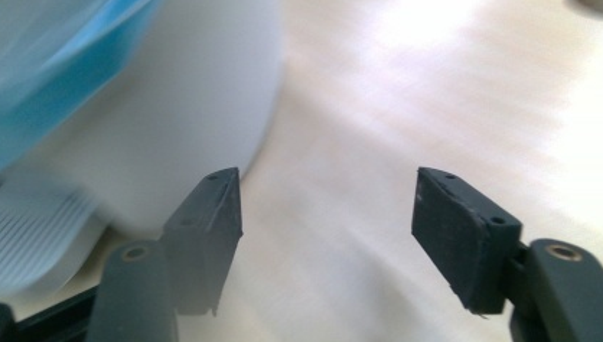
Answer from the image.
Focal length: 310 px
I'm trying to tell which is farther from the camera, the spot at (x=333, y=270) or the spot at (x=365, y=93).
the spot at (x=365, y=93)

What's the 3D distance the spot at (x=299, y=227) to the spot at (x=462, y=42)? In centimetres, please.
around 18.6 cm

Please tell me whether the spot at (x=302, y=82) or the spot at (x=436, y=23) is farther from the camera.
the spot at (x=436, y=23)

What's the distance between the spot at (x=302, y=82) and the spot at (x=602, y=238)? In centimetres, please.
around 17.1 cm

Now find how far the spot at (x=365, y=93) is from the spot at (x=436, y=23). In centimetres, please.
around 10.3 cm

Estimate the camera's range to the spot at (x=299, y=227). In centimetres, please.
around 14.5 cm

